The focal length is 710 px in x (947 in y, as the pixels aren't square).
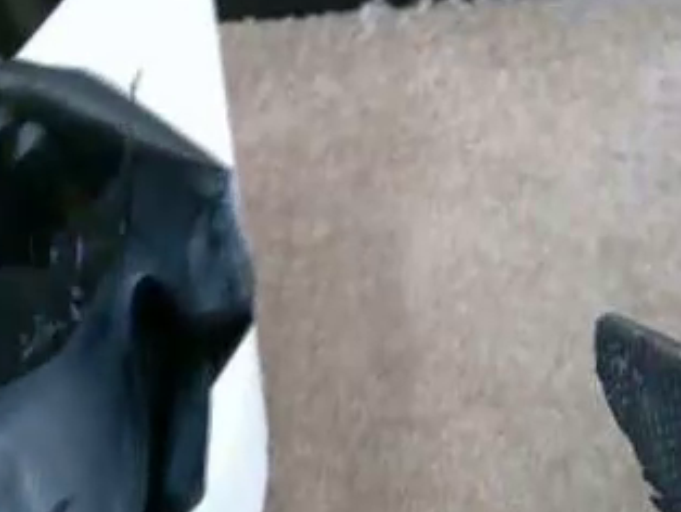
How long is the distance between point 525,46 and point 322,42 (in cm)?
14.1

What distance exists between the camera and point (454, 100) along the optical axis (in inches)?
19.67

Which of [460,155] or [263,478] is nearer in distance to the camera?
[263,478]

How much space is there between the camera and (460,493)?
368 millimetres

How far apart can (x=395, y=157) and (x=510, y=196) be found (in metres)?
0.074

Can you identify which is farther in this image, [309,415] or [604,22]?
[604,22]

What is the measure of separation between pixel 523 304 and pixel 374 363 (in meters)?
0.086

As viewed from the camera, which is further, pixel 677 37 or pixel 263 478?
pixel 677 37

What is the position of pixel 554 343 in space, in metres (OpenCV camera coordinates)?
(0.111, 0.036, 0.405)

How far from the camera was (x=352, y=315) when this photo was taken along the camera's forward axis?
0.425 meters

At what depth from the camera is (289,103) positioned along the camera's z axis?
0.519 metres

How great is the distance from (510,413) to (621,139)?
0.528ft

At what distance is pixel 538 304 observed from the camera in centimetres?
41.7

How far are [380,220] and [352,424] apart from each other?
0.109 meters

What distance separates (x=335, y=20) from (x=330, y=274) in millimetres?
182

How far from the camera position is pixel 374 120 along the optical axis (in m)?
0.500

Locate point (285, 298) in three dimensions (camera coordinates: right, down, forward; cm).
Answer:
(-3.5, 2.0, 43.5)

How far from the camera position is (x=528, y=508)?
0.361m

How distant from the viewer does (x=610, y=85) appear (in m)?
0.490

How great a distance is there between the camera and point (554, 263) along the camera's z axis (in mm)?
430

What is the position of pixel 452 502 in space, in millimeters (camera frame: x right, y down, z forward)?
(54, 93, 366)
